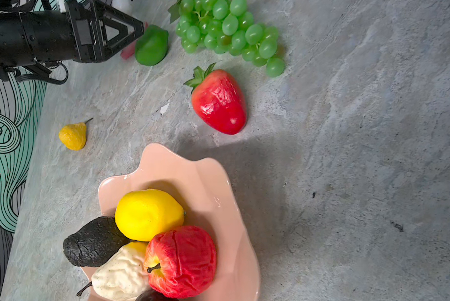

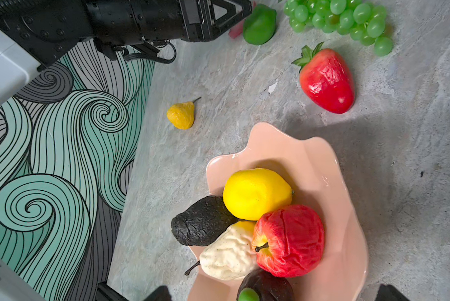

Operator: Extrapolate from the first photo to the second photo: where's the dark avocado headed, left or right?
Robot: Right.
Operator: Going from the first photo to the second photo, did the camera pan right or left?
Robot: Left.
